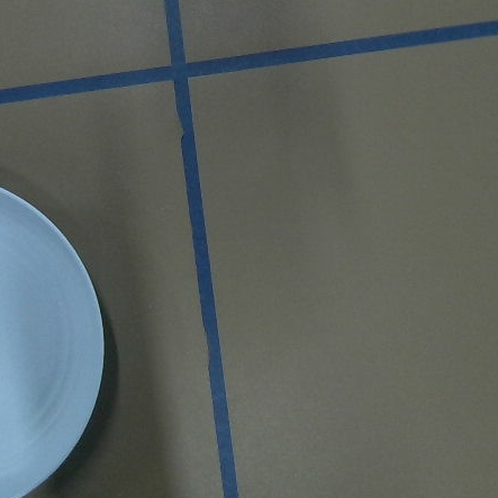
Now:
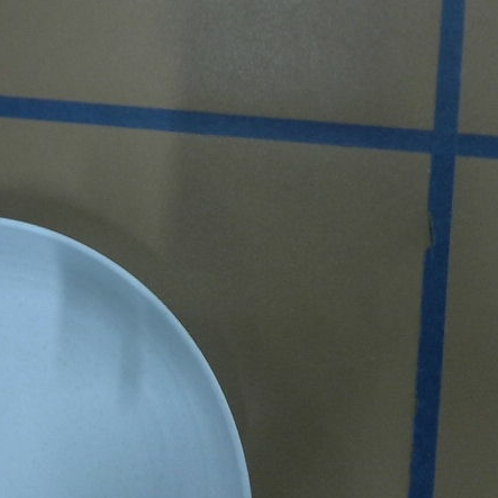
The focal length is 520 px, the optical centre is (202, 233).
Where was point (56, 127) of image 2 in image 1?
out of view
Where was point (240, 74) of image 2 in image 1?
[48, 56]
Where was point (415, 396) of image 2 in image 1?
[190, 224]
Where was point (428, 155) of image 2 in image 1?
[171, 81]
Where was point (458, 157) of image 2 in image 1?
[189, 79]
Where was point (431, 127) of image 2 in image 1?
[169, 63]
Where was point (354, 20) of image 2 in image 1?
[110, 6]
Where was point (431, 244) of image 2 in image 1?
[182, 134]
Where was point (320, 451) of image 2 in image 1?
[144, 267]
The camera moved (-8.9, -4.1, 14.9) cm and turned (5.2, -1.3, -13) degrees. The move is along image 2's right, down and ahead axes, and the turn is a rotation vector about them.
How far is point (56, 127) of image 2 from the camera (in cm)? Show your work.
Same point in image 1: out of view, so can't triangulate
Depth ~ 23.0 cm
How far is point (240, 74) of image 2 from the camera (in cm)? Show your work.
Same point in image 1: (48, 56)
Lens distortion: small
Without the rotation = (48, 56) rotated by (-5.2, 1.3, 13) degrees = (102, 80)
Shift in x = 102 - 240 = -138 px
Pixels from centre = 102 - 202 = -100 px
Depth = (focal length * move right - pixels from centre * move ahead) / shift = (520 * (-8.9) - (-100) * 14.9) / (-138) = (-4628 - (-1490)) / (-138) = -3138 / (-138) = 22.7 cm
